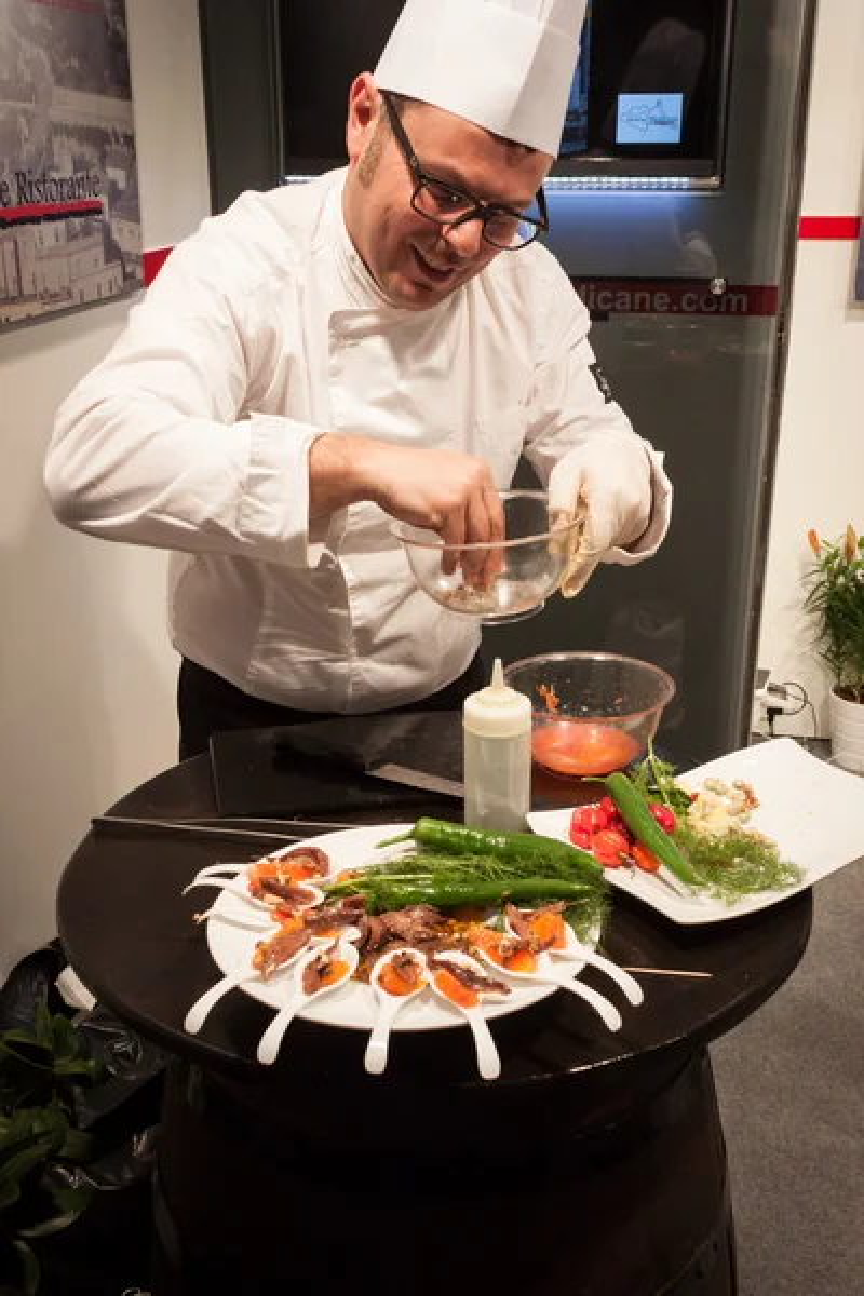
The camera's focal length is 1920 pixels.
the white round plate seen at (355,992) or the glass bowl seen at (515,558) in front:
The white round plate
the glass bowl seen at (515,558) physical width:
0.14 m
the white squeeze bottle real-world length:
0.15 m
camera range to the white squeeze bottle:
1.65 m
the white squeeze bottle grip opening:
0.06 m
